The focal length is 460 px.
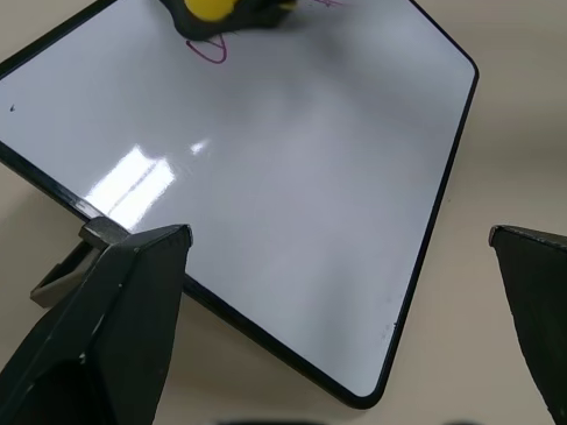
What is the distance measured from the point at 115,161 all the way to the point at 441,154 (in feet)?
0.661

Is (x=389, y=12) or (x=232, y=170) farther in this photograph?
(x=389, y=12)

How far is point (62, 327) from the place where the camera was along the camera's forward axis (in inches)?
2.47

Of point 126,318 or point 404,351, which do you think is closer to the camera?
point 126,318

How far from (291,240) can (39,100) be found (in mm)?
118

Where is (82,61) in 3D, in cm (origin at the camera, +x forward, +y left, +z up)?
(19.2, 8.4, 6.3)

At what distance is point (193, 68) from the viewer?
221mm

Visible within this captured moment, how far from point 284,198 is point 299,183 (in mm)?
13

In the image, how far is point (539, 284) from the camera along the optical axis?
8.1 centimetres

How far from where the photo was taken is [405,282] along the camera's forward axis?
23.7cm

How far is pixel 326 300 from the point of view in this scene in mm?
211

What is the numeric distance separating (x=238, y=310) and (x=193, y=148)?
7.3cm

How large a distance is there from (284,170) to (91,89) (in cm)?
9.2

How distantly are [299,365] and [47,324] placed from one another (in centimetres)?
14.5

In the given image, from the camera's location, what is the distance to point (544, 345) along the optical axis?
0.259ft

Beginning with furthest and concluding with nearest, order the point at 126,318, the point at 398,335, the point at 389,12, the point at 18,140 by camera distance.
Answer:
the point at 389,12 → the point at 398,335 → the point at 18,140 → the point at 126,318

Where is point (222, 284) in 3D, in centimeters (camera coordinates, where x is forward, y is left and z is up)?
(18.9, 2.4, -2.9)

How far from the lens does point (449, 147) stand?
30.0 cm

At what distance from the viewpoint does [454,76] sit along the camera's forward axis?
338 mm

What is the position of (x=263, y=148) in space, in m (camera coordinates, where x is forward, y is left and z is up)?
(0.224, 0.009, 0.031)

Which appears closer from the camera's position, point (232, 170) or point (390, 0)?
point (232, 170)

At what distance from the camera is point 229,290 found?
189 millimetres

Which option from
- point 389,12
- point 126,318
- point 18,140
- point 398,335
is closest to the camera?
point 126,318
